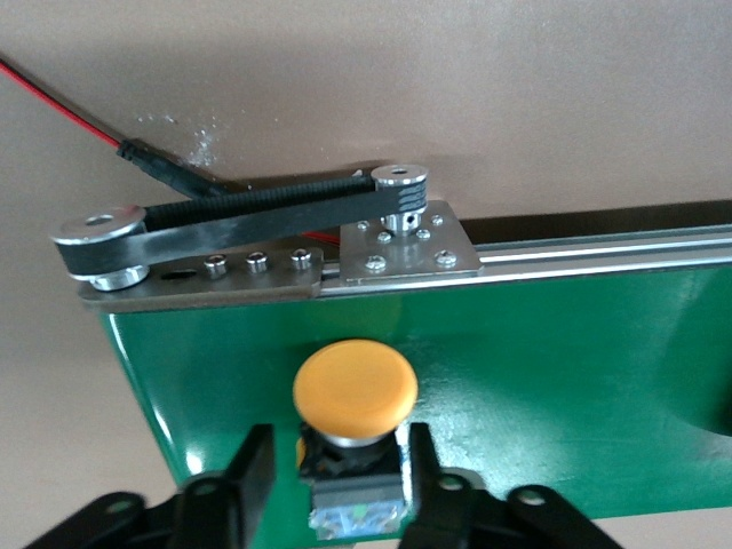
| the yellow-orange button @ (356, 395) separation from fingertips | 0.033 m |
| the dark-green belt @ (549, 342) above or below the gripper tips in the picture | above |
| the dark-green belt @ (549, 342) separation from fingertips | 0.086 m |
